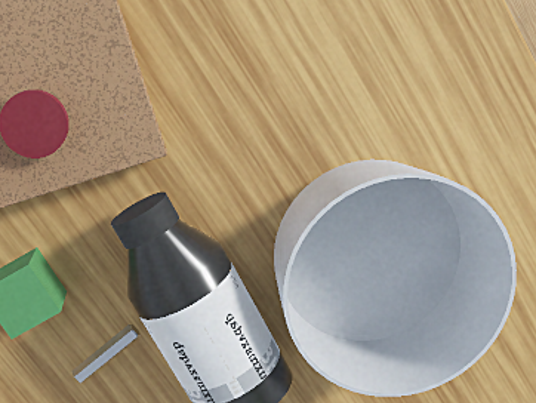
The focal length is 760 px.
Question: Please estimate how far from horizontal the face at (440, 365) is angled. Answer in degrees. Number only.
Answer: 86

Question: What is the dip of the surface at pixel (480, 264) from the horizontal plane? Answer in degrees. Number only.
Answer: 85

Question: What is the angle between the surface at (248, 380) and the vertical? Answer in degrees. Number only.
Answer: 73

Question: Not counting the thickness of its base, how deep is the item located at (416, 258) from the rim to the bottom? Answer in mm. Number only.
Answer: 52

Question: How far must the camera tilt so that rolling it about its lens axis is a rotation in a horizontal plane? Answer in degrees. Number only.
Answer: 16

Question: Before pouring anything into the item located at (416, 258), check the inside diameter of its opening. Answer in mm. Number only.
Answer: 105

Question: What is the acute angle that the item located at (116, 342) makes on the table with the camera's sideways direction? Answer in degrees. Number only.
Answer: 39

